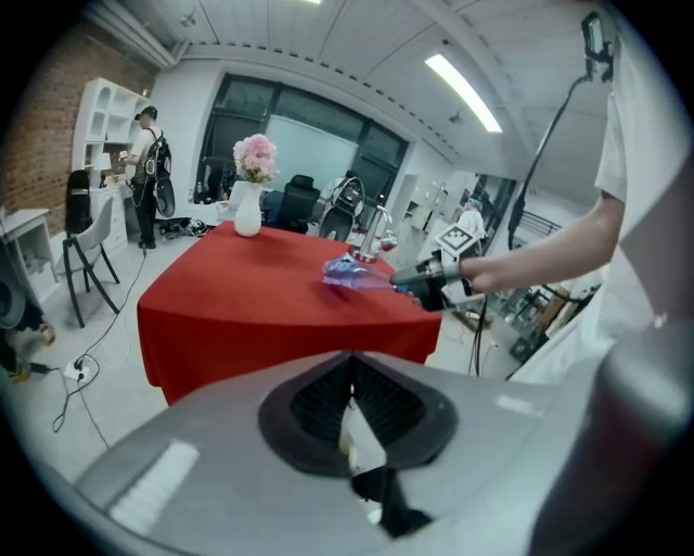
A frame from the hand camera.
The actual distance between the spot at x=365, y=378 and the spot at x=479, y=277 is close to 0.28 m.
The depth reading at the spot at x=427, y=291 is 0.32 m.
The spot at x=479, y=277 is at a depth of 0.25 m.
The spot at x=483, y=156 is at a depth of 2.42 m.
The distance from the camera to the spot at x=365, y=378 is 0.09 m.
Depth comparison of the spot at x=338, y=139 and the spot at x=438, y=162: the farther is the spot at x=438, y=162.
